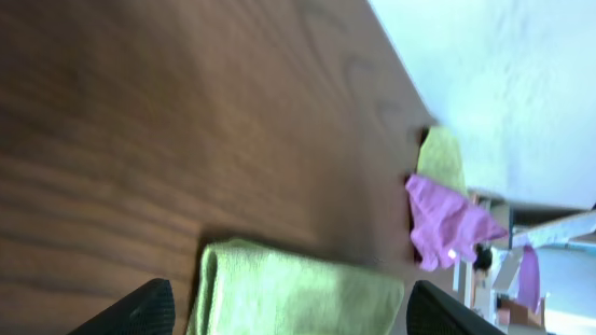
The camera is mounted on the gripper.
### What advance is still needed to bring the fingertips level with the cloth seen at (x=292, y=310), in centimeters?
11.9 centimeters

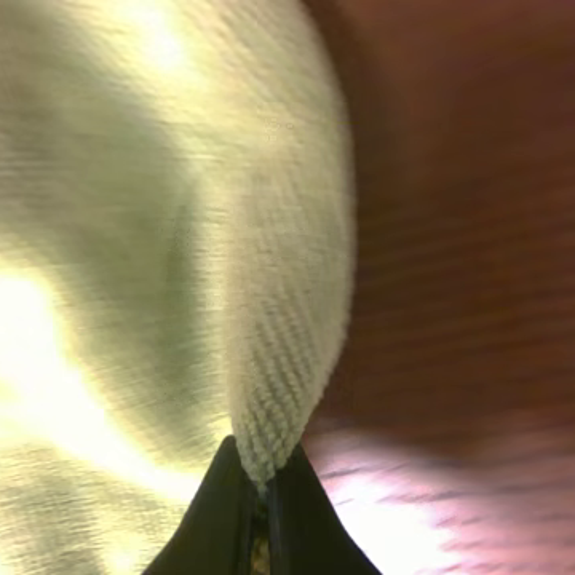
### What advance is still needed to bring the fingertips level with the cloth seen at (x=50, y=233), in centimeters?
3.9 centimeters

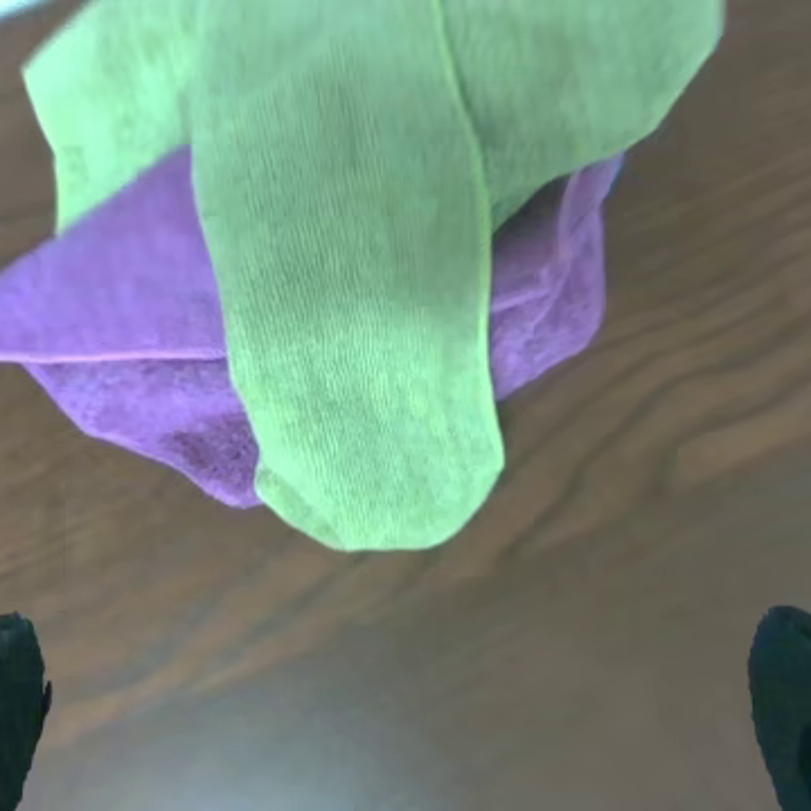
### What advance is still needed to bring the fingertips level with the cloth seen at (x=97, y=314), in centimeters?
21.7 centimeters

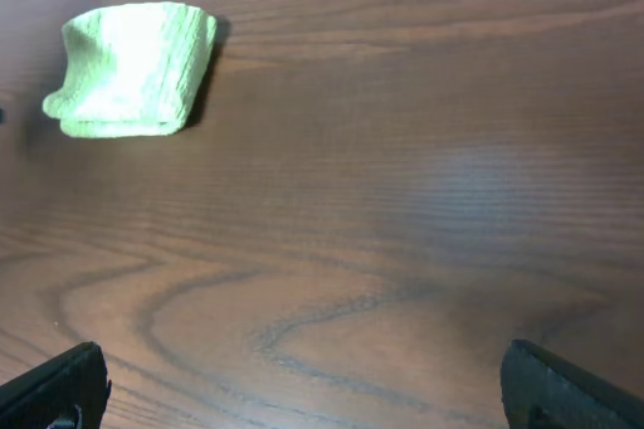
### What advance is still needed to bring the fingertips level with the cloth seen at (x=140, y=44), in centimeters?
31.8 centimeters

